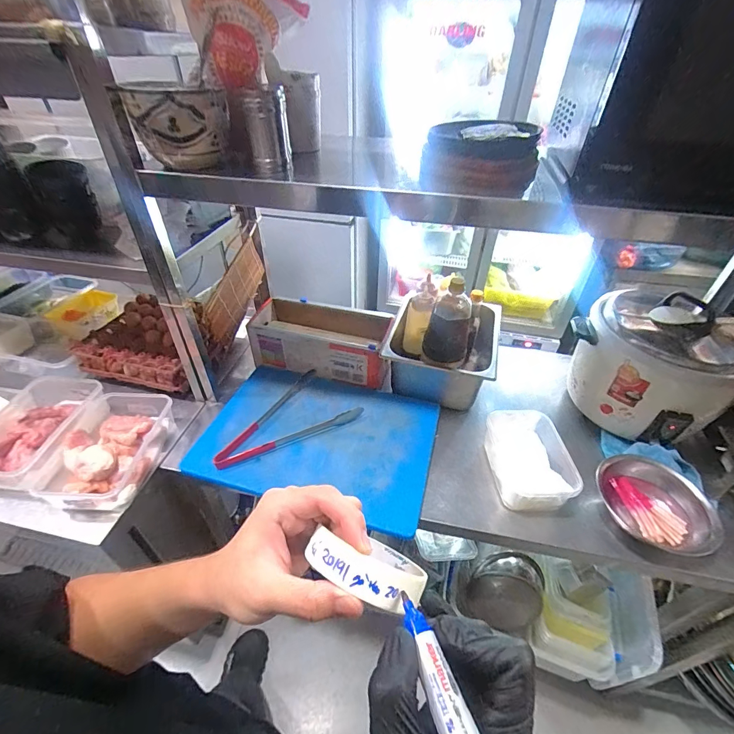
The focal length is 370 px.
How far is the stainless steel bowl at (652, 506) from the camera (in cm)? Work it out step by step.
Edges: (596, 470), (721, 545)
Physical size ≈ 27.0 cm
Size in the image = √((721 - 596)² + (545 - 470)²) = 146 px
Depth = focal length · physical size / size in the image = 370 · 27.0 / 146 = 68.4 cm
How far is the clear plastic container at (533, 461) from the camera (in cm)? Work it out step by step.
Edges: (533, 410), (533, 512)
Physical size ≈ 21.3 cm
Size in the image = 512 - 410 = 102 px
Depth = focal length · physical size / size in the image = 370 · 21.3 / 102 = 77.3 cm
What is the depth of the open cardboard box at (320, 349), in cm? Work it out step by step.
Edges: (249, 343), (388, 363)
Physical size ≈ 37.7 cm
Size in the image = √((388 - 249)² + (363 - 343)²) = 140 px
Depth = focal length · physical size / size in the image = 370 · 37.7 / 140 = 99.6 cm
